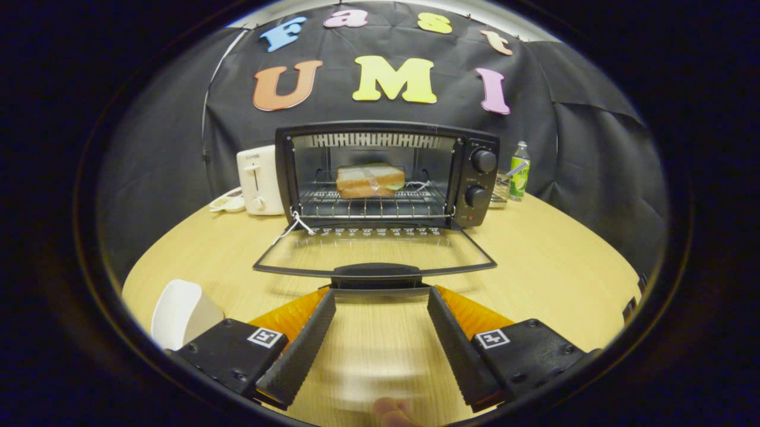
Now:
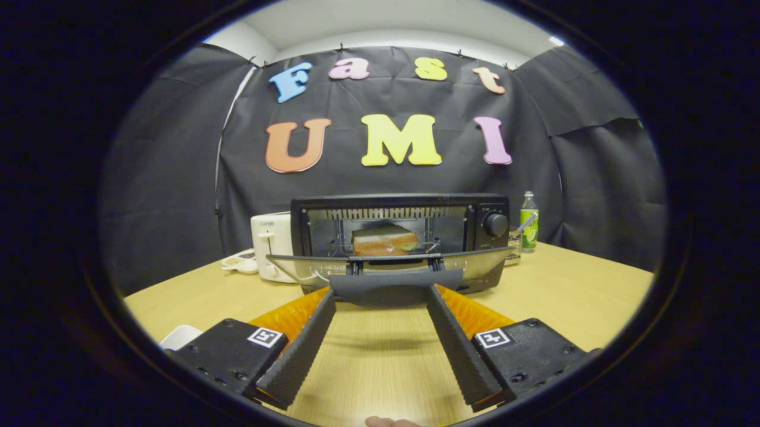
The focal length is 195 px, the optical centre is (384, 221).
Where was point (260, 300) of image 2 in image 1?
[248, 236]
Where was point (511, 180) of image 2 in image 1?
[507, 130]
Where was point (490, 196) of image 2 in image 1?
[481, 133]
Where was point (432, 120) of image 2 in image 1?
[431, 64]
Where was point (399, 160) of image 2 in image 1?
[392, 96]
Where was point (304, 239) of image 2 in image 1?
[289, 166]
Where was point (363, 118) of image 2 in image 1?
[357, 59]
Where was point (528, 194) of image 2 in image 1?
[522, 144]
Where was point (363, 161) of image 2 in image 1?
[354, 96]
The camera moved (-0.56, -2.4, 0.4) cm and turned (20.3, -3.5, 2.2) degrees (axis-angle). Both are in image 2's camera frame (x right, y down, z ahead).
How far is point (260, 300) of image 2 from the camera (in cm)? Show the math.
In image 1: (248, 236)
Lens distortion: too large to triangulate
Depth by eye ≈ 27.8 cm
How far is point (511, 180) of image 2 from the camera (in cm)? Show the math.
In image 1: (507, 130)
Lens distortion: too large to triangulate
Depth by eye ≈ 75.7 cm
